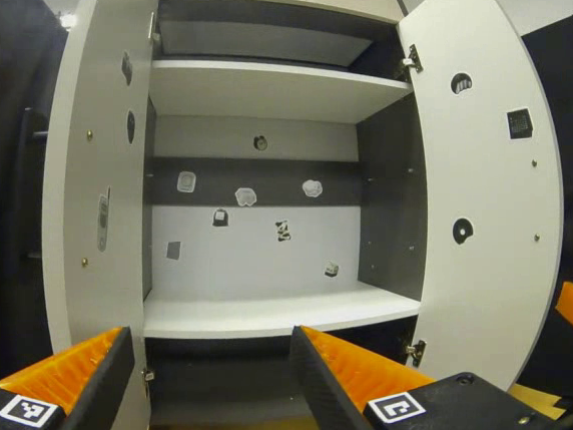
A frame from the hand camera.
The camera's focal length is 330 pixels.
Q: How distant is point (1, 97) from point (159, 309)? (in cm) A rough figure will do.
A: They're about 71 centimeters apart.
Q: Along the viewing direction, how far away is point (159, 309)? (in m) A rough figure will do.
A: Roughly 0.49 meters.
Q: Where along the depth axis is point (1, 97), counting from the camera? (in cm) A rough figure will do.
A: I'd estimate 51 centimeters.
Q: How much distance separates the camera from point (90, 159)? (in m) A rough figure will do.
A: Roughly 0.19 meters from the viewpoint.
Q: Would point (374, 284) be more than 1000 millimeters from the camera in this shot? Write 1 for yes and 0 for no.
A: 0
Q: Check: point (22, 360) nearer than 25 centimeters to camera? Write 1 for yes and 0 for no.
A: 0
